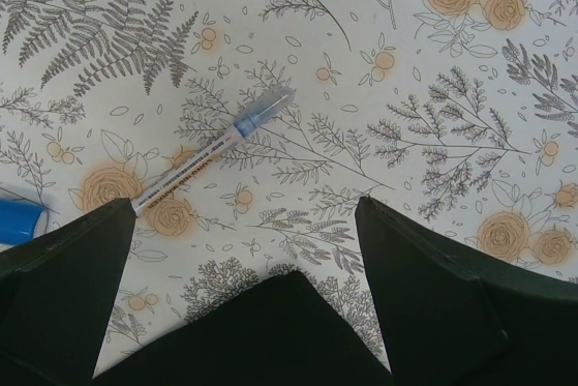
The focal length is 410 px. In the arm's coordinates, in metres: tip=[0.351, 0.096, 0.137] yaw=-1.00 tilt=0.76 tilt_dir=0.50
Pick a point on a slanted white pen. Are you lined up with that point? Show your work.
Slanted white pen: at (211, 155)
Where the gripper would land if lowered straight down: (234, 161)
Error right in the image ≈ -0.015 m
Error up in the image ≈ 0.005 m
Image right, in the arm's axes = (cos(yaw), sin(yaw)) = (cos(-1.00), sin(-1.00)) = (0.540, -0.841)
Image up, in the arm's axes = (-sin(yaw), cos(yaw)) = (0.841, 0.540)
Move = error right * image right + error up * image up = -0.015 * (0.540, -0.841) + 0.005 * (0.841, 0.540) = (-0.004, 0.015) m
New position = tip + move = (0.351, 0.096) + (-0.004, 0.015) = (0.347, 0.111) m
Length of the move = sqrt((-0.004)^2 + 0.015^2) = 0.016 m
Lined up (within 0.02 m)? 0.016 < 0.02, so yes
